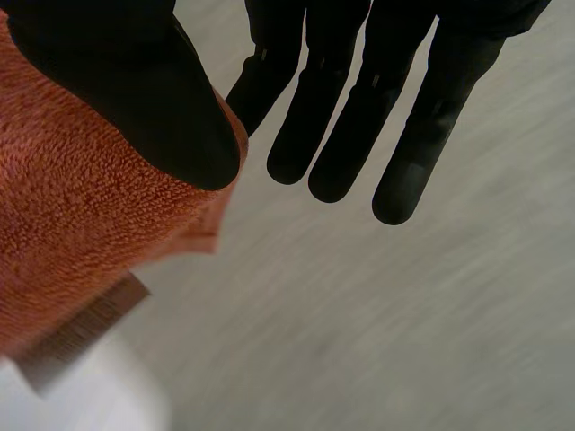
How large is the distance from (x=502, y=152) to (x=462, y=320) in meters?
0.271

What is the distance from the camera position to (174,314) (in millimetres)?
585

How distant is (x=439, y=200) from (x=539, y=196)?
152 millimetres

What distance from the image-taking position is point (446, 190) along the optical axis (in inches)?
21.62

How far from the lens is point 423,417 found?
580mm

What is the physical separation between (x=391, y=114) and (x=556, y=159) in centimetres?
26.2

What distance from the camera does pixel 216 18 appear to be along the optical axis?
1.706ft

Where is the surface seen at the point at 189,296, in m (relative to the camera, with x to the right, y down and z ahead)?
(-0.156, 0.138, 0.581)

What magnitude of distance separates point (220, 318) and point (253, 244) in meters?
0.137

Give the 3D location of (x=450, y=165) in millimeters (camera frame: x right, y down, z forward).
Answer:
(257, -73, 546)

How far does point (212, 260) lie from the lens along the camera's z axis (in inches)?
22.58

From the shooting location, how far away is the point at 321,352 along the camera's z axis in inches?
23.15

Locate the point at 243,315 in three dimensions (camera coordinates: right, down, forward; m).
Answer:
(-0.068, 0.170, 0.584)

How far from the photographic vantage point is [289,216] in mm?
563

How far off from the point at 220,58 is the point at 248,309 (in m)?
0.395

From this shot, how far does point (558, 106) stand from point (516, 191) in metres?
0.140

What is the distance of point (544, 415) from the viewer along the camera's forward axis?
1.827 feet

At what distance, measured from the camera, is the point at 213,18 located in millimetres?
520
